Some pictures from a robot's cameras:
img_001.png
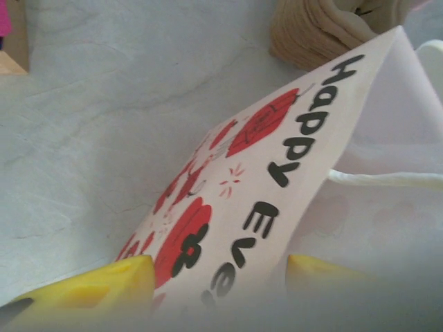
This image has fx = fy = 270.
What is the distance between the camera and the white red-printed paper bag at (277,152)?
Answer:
~4.5 inches
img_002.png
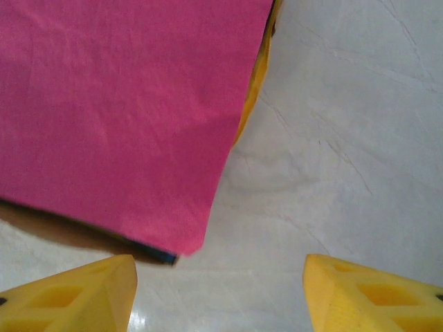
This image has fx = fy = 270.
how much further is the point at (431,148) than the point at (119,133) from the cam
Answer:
~1.8 inches
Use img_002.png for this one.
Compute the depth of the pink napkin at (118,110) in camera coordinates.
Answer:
~6.1 inches
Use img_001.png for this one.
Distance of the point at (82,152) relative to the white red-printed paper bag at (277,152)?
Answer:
~10.5 inches
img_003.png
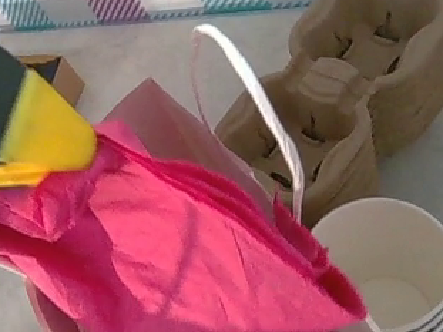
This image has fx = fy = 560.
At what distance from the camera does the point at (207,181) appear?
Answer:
~8.5 inches
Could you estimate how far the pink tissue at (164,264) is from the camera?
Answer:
~8.9 inches
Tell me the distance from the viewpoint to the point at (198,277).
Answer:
~8.9 inches
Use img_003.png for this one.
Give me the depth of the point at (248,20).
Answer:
~28.1 inches
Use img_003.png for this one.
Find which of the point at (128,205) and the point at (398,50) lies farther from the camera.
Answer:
the point at (398,50)
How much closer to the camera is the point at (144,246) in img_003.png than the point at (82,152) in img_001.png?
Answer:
3.4 inches
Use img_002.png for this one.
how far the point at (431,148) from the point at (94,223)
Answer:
~9.3 inches
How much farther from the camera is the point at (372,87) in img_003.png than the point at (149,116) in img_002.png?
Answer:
11.1 inches
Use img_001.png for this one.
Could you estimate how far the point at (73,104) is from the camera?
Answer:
~12.2 inches
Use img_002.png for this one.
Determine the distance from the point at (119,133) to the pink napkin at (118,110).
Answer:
~0.5 inches
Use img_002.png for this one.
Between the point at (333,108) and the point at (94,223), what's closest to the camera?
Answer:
the point at (94,223)
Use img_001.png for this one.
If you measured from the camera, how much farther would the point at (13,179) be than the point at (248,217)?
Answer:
~7.6 inches
